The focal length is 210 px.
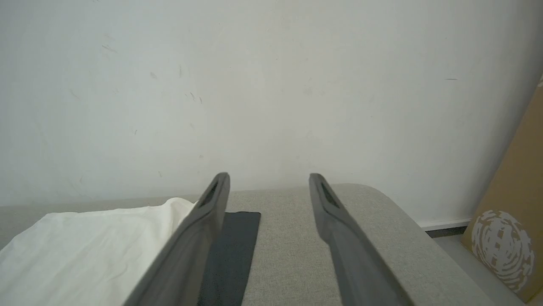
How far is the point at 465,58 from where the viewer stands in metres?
0.496

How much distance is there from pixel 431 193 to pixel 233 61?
0.730 m

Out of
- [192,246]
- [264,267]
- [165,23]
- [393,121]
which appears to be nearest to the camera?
[192,246]

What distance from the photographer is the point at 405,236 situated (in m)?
0.344

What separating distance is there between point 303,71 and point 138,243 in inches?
18.45

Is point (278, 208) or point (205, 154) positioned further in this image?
point (205, 154)

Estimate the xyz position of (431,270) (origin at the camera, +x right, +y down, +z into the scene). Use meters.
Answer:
(0.228, 0.166, 0.283)

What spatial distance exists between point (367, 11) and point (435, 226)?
74.6 cm

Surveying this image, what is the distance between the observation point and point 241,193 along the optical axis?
478 mm

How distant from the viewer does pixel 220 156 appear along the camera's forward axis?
571 mm

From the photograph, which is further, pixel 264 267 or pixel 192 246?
pixel 264 267

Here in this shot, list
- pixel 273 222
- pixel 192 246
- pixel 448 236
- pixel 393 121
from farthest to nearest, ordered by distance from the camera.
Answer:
pixel 448 236
pixel 393 121
pixel 273 222
pixel 192 246

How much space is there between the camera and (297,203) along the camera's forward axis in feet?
1.407

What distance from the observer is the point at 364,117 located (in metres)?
0.549

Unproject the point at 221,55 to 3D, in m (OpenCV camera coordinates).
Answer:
(-0.105, -0.214, 0.464)

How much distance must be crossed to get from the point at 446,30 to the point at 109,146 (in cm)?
87.7

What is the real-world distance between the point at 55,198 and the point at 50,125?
0.775 ft

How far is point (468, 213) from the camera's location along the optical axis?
728 millimetres

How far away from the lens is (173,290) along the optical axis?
2.30 inches

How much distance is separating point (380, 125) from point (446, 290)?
40.1cm

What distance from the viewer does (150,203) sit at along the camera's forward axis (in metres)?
0.451

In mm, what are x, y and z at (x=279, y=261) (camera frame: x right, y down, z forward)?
(16, 156, 298)

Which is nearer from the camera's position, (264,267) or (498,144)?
(264,267)
